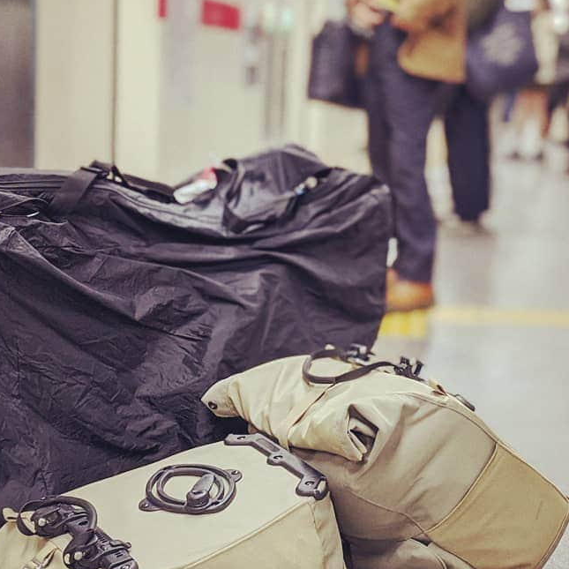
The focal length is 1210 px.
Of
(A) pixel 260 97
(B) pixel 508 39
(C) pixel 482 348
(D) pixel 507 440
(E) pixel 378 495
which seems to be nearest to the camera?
(E) pixel 378 495

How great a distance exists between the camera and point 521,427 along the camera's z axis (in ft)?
10.5

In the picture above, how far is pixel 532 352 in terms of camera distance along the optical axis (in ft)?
13.5

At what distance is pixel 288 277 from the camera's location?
8.12ft

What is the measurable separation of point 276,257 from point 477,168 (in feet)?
13.6

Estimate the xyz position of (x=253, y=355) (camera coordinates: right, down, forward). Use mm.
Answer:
(-60, 140, 2366)

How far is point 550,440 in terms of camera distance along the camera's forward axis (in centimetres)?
310

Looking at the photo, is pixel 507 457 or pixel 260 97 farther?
pixel 260 97

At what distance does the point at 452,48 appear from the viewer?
4457 millimetres

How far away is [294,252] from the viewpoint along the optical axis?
2.52m

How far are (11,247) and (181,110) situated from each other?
10.2ft

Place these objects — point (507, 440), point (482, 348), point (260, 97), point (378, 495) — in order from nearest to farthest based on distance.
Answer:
point (378, 495) → point (507, 440) → point (482, 348) → point (260, 97)

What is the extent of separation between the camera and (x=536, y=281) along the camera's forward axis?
556 centimetres

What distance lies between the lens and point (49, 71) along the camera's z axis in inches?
169

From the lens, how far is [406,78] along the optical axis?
4.46 m

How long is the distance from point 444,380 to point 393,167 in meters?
1.13

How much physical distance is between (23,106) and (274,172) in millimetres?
1917

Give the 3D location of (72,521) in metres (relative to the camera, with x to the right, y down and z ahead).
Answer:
(-0.32, 0.36, 1.82)

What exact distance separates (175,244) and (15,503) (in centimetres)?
59

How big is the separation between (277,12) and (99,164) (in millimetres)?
5893

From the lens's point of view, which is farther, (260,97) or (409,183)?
(260,97)

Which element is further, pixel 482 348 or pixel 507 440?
pixel 482 348

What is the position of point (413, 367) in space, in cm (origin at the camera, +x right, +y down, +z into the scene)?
(26, 17, 249)
